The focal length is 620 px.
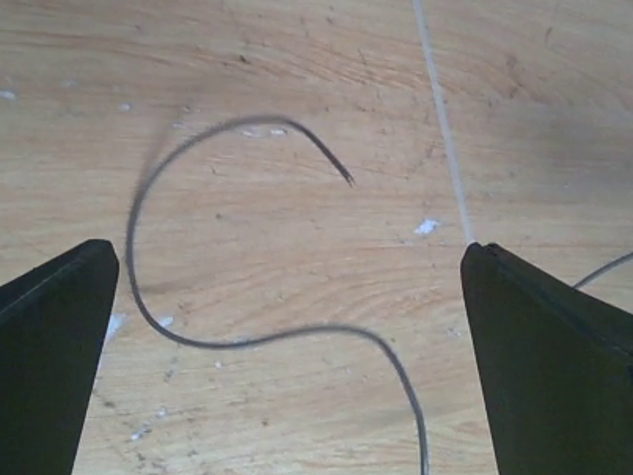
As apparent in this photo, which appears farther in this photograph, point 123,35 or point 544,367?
point 123,35

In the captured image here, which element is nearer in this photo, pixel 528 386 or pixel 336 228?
pixel 528 386

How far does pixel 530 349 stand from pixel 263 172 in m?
0.223

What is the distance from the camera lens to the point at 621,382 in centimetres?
8.1

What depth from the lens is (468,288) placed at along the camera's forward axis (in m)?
0.146

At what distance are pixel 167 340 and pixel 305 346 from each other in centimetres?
7.3

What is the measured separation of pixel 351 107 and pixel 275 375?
0.150 meters

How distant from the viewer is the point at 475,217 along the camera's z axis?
38.2 cm

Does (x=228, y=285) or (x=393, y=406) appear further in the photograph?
(x=393, y=406)

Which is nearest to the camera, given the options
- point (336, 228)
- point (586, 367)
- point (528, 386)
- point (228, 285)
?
point (586, 367)

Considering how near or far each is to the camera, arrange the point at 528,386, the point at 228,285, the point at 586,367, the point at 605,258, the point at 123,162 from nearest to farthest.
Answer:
the point at 586,367 < the point at 528,386 < the point at 123,162 < the point at 228,285 < the point at 605,258

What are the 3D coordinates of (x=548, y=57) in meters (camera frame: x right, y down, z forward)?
(0.158, -0.123, 0.418)

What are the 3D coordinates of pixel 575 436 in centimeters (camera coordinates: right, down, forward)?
(3.8, 2.9, 9.4)

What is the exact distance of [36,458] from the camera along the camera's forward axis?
10.5 centimetres

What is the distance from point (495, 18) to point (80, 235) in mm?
292

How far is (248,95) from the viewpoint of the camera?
1.029 ft

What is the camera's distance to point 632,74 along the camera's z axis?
1.504ft

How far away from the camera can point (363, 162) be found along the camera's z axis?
34.5 cm

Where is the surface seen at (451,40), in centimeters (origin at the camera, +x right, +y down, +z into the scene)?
(8.4, -12.3, 37.9)

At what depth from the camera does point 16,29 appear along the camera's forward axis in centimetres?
26.1

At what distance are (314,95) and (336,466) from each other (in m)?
0.197

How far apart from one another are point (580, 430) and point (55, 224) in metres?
0.236

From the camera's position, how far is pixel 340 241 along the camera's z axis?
0.337m
